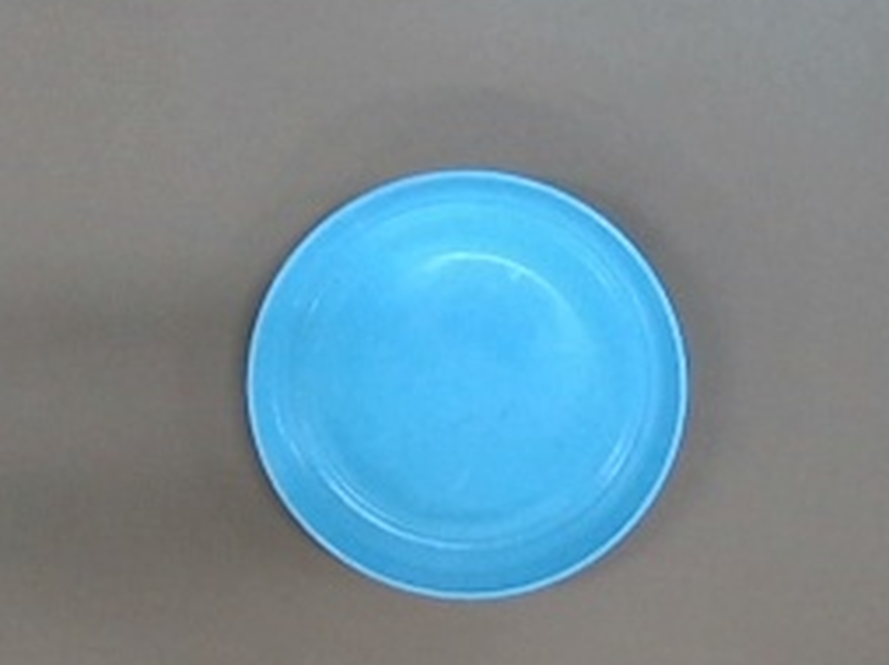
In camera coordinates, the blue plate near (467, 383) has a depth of 24.8 in.
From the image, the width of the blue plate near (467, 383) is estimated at 7.8 in.
